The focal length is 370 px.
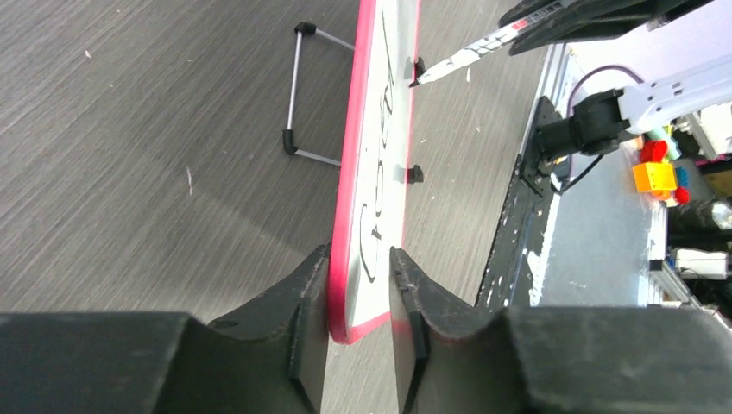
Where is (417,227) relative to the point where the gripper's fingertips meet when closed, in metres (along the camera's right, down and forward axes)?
(0.067, 0.004, 0.316)

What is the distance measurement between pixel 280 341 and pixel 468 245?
0.479m

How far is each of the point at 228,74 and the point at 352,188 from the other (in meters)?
0.289

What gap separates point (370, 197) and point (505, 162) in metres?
0.504

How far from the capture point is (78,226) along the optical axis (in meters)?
0.271

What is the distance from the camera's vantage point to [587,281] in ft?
2.249

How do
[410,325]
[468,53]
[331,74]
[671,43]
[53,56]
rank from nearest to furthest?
[410,325] < [468,53] < [53,56] < [331,74] < [671,43]

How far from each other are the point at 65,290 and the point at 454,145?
0.460 meters

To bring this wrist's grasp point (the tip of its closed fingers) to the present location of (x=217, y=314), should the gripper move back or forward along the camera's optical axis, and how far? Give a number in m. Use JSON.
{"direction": "forward", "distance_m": 0.168}

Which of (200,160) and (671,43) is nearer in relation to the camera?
(200,160)

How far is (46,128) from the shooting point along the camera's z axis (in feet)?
0.885

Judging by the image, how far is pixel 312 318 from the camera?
0.092m

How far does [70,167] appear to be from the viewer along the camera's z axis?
0.900ft

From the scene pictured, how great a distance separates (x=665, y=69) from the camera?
0.782m

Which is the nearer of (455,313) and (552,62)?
(455,313)

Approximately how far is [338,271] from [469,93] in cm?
52.4

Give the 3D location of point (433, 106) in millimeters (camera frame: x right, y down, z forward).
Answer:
(95, -144, 521)

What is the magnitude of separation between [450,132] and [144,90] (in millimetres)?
379

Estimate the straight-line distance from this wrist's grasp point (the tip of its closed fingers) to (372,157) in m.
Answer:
0.041

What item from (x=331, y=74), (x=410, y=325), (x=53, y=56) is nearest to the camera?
(x=410, y=325)

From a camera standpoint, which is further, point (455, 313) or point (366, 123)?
point (366, 123)

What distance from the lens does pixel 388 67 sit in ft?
0.618

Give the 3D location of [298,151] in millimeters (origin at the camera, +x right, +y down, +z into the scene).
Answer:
(-69, -60, 382)

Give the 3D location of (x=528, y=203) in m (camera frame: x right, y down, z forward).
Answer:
(0.269, -0.009, 0.612)

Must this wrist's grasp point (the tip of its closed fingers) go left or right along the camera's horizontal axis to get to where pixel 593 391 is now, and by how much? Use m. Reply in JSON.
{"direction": "right", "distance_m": 0.021}

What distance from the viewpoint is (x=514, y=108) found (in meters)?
0.644

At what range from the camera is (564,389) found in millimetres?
30
